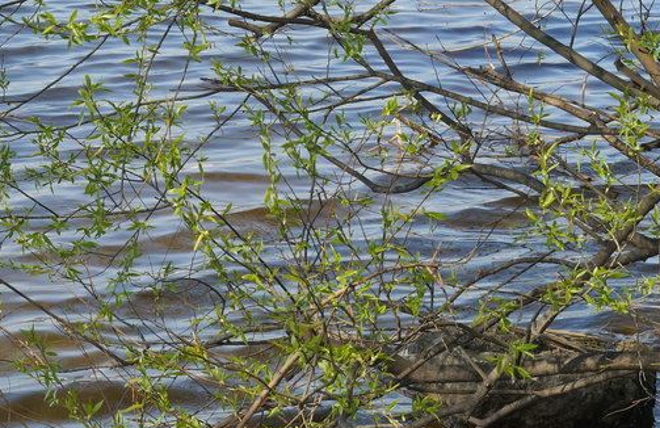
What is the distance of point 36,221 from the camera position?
19.5 metres

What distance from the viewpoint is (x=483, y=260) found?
61.0 feet

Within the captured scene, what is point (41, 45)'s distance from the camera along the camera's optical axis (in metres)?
25.6

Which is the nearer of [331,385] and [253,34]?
[331,385]

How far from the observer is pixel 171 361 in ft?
25.2

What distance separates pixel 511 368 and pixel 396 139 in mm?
1244

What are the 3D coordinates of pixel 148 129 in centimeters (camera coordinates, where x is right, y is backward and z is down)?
(-45, -737, -21)

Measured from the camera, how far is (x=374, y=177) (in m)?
15.2

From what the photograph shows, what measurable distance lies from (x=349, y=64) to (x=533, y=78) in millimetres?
2480

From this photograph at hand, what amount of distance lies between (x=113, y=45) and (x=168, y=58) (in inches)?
64.5

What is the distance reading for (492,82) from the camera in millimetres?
9414

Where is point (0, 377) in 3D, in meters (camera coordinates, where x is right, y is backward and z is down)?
(-1.71, -15.60, 0.85)

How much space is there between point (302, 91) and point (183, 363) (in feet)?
41.6

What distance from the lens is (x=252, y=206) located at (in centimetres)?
1988

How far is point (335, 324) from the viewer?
788 centimetres

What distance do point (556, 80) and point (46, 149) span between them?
51.4 feet

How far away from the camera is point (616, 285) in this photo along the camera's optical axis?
1690 cm

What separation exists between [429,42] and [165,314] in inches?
323

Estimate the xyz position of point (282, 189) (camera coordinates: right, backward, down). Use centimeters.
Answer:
(-31, -1940, -16)

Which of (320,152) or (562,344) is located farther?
(562,344)

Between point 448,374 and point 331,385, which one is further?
point 448,374

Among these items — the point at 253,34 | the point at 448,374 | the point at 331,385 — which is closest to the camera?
the point at 331,385

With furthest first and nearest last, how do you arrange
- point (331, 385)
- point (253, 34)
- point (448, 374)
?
1. point (448, 374)
2. point (253, 34)
3. point (331, 385)
